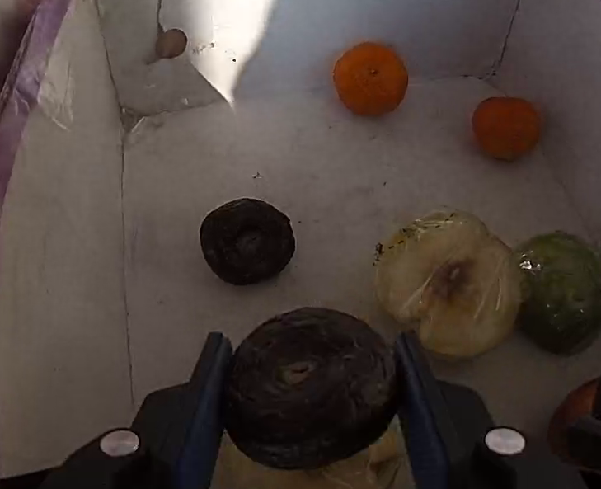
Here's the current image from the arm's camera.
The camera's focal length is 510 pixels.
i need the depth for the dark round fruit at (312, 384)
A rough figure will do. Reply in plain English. The dark round fruit at (312, 384) sits about 10 centimeters away.
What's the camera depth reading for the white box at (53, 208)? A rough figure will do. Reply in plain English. It's 16 centimeters away.
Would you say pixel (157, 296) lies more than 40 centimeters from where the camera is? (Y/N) N
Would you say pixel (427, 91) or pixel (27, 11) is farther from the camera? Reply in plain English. The farther one is pixel (427, 91).
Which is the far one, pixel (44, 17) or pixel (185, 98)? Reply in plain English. Pixel (185, 98) is deeper.
